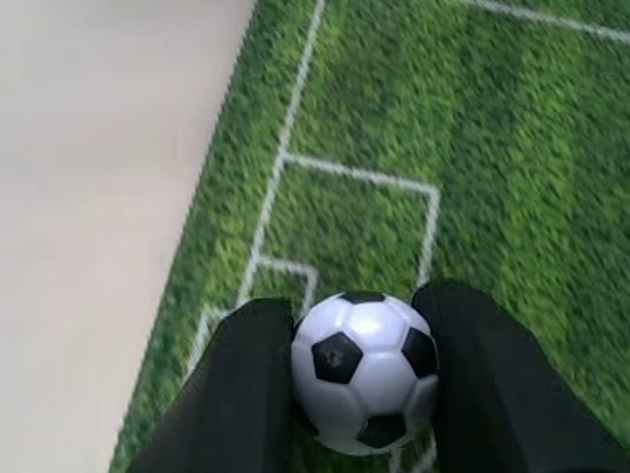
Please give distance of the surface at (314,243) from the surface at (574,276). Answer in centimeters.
4.6cm
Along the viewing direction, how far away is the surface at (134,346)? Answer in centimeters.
10.5cm
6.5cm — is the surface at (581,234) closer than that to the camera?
No
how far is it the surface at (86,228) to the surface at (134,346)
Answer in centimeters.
2.3cm
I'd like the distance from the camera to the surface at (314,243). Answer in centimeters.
11.3cm
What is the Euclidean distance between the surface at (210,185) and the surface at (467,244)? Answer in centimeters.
4.7cm
